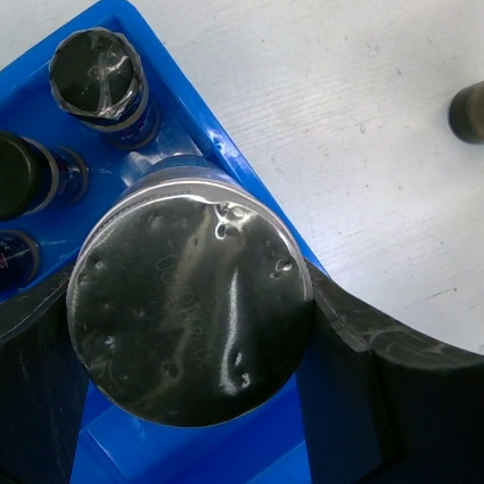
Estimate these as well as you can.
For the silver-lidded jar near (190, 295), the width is 6 cm.
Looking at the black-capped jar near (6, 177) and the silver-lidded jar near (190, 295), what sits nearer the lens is the silver-lidded jar.
